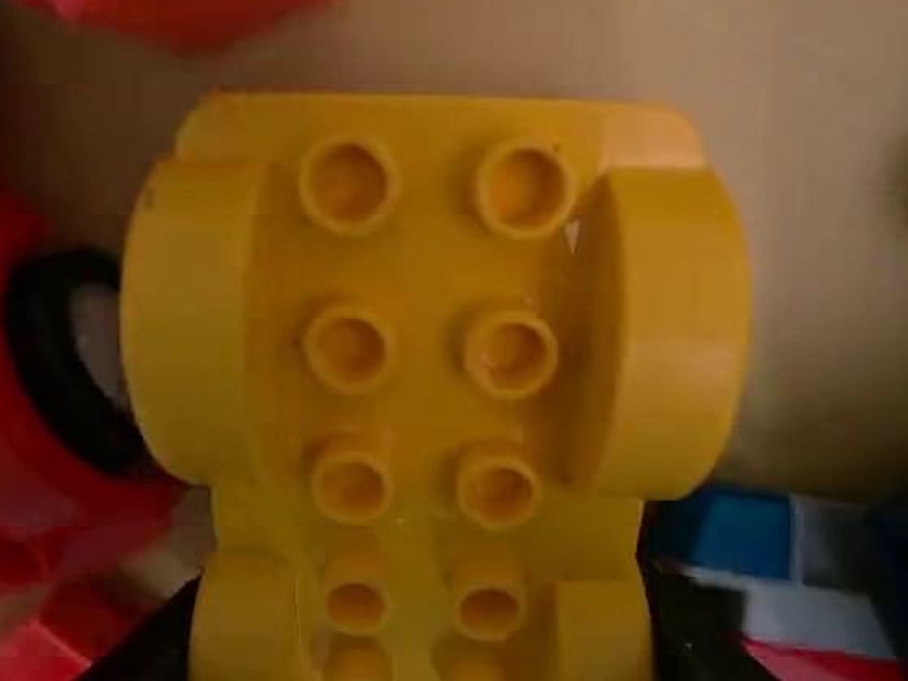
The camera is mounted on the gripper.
Prompt: Suppose I flip the picture like a mirror. Where does the red block @ (80,623) land relative to the yellow block @ (437,330): left or right?
Response: Right

Prompt: If the photo were cut along a vertical line running between the red block @ (80,623) and the yellow block @ (437,330), which piece would hold the red block @ (80,623), the right or left one?
Response: Left

